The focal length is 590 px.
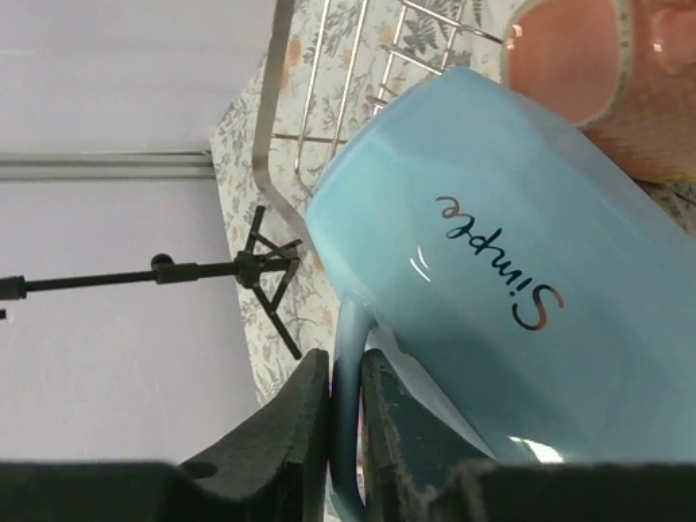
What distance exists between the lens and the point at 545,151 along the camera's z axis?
0.135 meters

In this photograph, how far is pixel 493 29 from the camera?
1.271 ft

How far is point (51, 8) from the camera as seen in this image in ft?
1.701

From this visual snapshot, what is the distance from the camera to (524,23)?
8.04 inches

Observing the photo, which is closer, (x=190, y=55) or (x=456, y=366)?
(x=456, y=366)

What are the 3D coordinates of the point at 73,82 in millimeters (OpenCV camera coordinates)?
(-295, -190, 633)

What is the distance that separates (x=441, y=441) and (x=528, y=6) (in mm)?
171

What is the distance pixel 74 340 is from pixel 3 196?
0.205m

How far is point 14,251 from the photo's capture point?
73.0 cm

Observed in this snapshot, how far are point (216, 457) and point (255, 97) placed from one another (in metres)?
0.669

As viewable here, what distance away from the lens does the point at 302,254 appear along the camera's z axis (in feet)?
2.075

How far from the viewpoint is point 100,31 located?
1.851 ft

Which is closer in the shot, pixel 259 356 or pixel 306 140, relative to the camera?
pixel 306 140

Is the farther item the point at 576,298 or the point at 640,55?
the point at 640,55

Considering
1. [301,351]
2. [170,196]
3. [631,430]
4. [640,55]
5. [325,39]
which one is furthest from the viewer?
[170,196]

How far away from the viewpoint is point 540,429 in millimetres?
123

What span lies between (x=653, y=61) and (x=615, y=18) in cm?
1.7

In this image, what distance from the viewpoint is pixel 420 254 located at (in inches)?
5.25

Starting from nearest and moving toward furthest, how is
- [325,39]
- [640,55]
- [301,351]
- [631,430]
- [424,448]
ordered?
[424,448]
[631,430]
[640,55]
[325,39]
[301,351]

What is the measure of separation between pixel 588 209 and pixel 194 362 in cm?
73.9

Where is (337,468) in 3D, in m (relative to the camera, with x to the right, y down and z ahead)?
(-0.002, 0.043, 0.118)

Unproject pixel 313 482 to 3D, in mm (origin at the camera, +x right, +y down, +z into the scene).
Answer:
(-6, 37, 96)

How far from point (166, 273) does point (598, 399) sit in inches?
19.36
